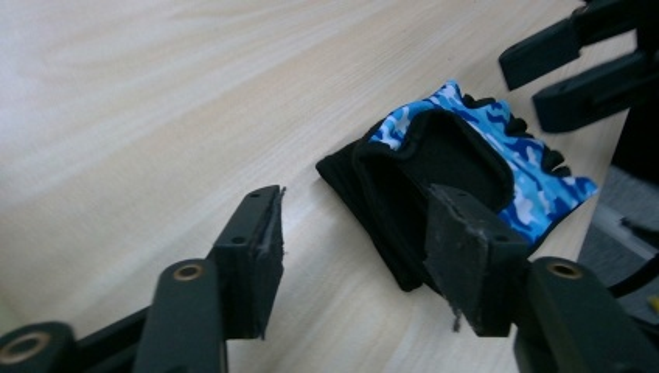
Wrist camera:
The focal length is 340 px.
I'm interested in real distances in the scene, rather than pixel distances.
dist the spot at [602, 221] to the spot at [313, 288] ... 1080 millimetres.
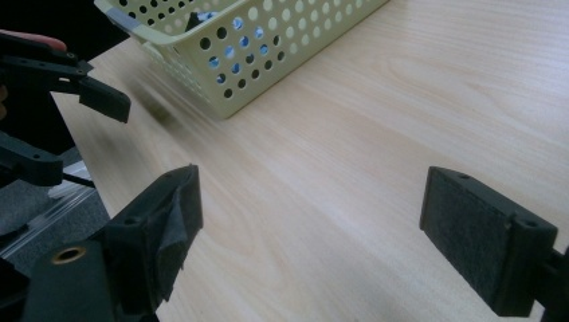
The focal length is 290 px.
dist the spot at [400, 244] to the spot at [354, 290] ... 35 millimetres.
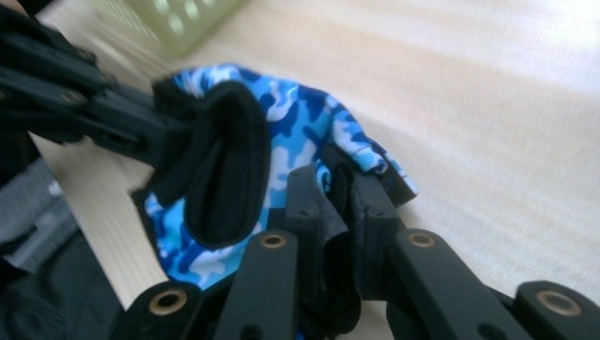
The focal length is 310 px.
dist the spot at [371, 223] to the spot at [132, 218] ... 146 millimetres.
